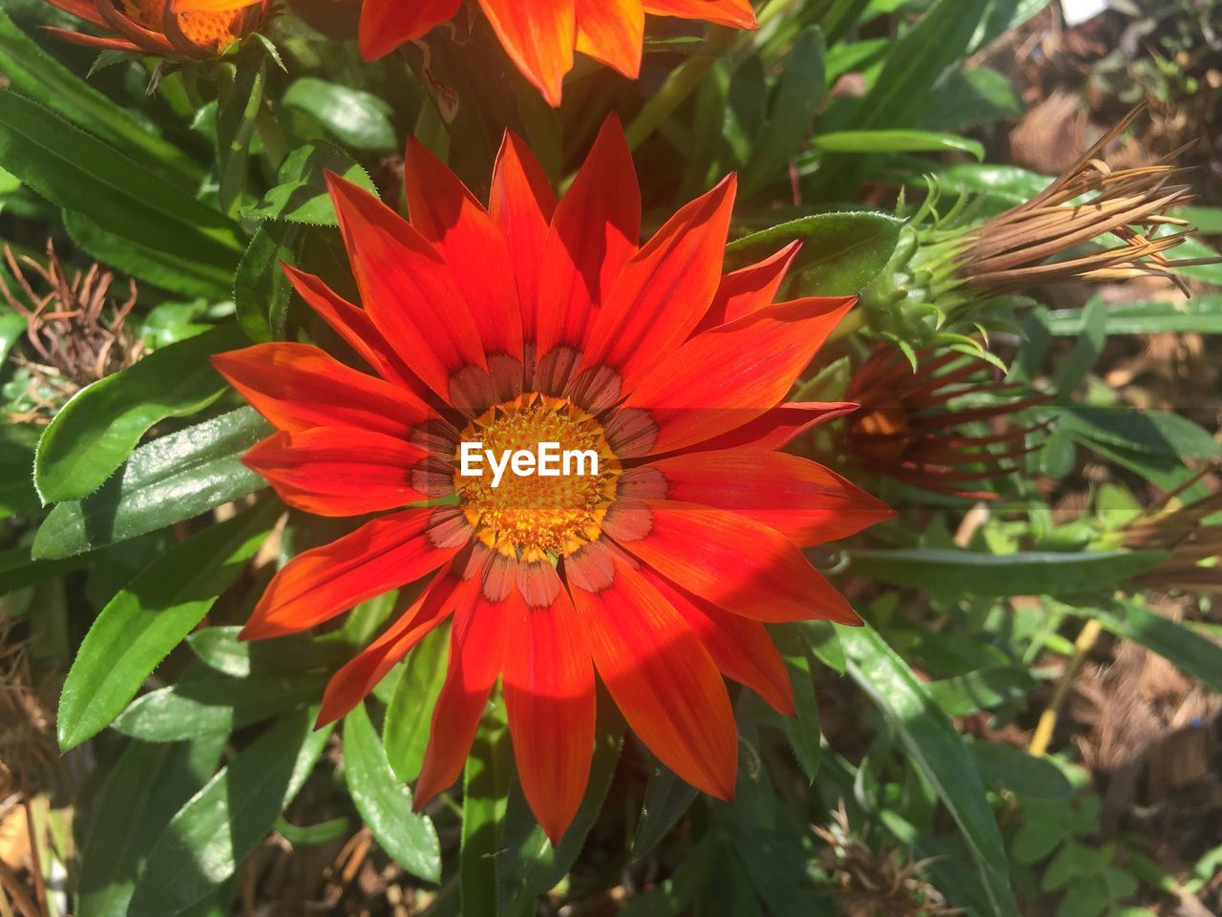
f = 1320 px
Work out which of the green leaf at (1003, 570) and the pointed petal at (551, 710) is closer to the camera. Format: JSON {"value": "pointed petal"}
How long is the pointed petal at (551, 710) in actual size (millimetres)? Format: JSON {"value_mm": 28}
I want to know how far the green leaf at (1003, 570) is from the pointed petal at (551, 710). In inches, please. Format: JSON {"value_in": 2.7}
